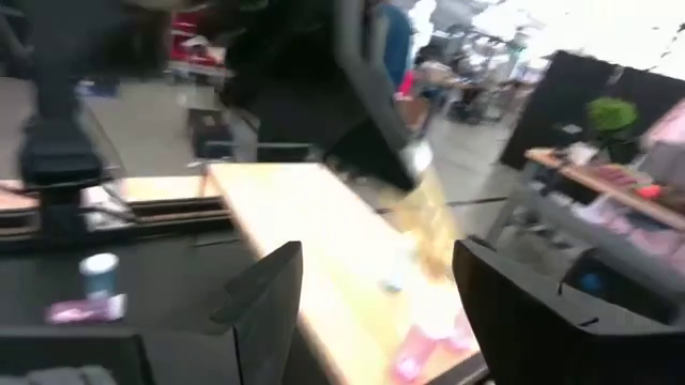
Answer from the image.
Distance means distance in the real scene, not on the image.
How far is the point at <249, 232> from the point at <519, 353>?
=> As the crow flies, the point at <249, 232> to the point at <519, 353> is 0.342 m.
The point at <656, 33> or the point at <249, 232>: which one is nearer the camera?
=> Looking at the point at <656, 33> and the point at <249, 232>, the camera sits closer to the point at <249, 232>.
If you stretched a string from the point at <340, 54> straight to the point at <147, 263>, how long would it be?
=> The distance from the point at <340, 54> to the point at <147, 263> is 0.486 m.
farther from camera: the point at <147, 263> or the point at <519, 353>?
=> Out of the point at <147, 263> and the point at <519, 353>, the one further from the camera is the point at <147, 263>.
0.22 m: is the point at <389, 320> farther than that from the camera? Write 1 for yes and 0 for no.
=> 1
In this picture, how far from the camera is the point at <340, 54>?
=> By my estimate, the point at <340, 54> is 0.115 m from the camera.
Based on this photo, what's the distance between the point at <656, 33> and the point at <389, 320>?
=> The point at <389, 320> lies at a distance from the point at <656, 33> of about 4.822 m.
